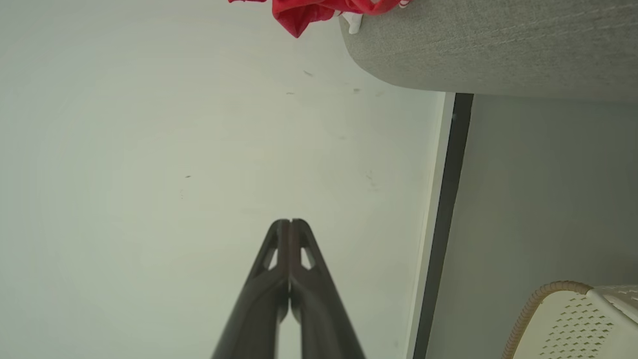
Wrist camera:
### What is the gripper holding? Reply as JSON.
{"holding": null}

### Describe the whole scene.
A dark gripper reaches up from the bottom edge in front of a large, pale, lightly marked surface. At the top, red cloth lies by a rounded grey upholstered piece, and a dark strip runs down beside the pale surface. In the lower right corner is part of a cream perforated object with a tan rim, against a grey area.

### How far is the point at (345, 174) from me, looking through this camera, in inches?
26.6

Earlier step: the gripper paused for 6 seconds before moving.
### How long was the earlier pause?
6 seconds

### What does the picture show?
A dark gripper points at a plain pale surface, with red fabric on a grey upholstered piece at the top and a cream perforated object at the lower right.

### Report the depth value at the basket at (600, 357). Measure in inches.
16.2

